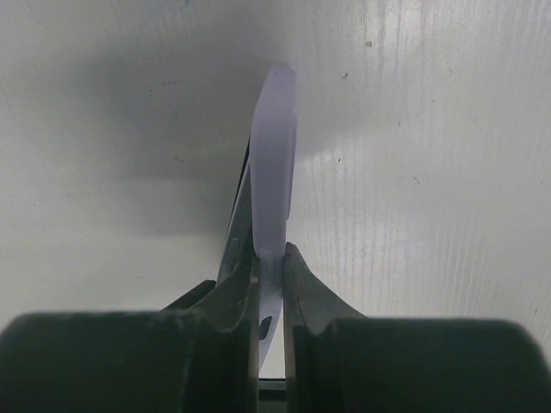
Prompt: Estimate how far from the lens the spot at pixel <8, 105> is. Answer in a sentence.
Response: It's about 0.183 m away.

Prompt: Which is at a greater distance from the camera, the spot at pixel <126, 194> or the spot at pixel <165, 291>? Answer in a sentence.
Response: I'd go with the spot at pixel <165, 291>.

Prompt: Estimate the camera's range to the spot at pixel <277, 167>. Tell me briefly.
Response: About 0.119 m.

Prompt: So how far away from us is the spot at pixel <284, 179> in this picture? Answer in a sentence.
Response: It's roughly 0.123 m from the lens.

